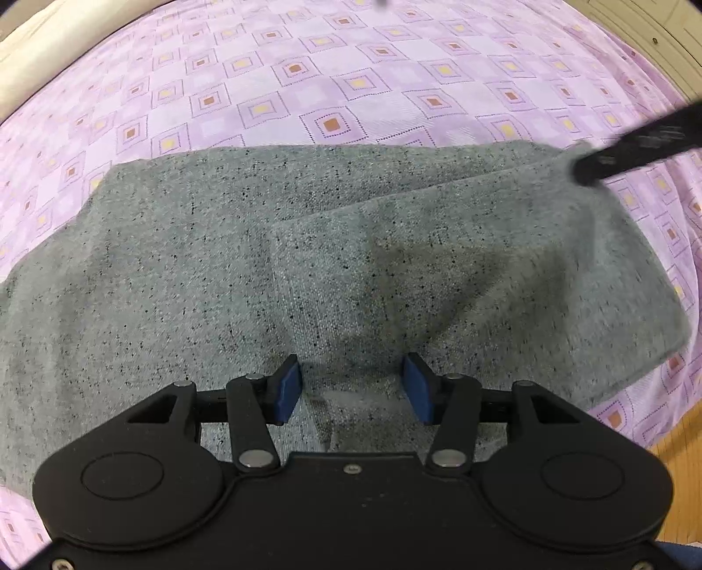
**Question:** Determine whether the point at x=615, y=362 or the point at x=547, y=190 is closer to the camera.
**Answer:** the point at x=615, y=362

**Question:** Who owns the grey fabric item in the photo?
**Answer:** Can't tell from the photo.

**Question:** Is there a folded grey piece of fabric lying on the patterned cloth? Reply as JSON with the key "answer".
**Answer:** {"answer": "yes"}

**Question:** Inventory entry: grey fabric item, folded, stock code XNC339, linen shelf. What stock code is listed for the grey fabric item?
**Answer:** XNC339

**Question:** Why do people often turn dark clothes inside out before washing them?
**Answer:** It helps reduce fading and wear on the outer side of the fabric.

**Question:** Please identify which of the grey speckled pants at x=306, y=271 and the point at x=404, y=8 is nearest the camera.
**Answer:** the grey speckled pants at x=306, y=271

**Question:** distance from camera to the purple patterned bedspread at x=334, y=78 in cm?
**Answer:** 23.9 cm

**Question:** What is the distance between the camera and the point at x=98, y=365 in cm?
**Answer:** 13.3 cm

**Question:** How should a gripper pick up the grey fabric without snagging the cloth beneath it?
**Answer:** Pinch only the top layer near an edge and lift it gently straight up.

